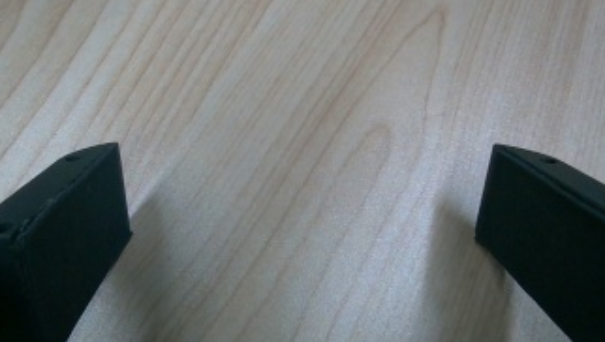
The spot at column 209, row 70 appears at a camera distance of 11.7 centimeters.
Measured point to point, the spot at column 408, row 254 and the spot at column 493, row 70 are 6.4 centimeters apart.
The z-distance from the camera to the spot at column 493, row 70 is 12.4 centimeters.
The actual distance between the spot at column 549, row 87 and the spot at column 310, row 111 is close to 7.0 centimeters.
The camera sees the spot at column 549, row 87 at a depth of 12.3 centimeters.
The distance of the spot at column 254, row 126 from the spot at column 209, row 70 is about 2.3 centimeters.
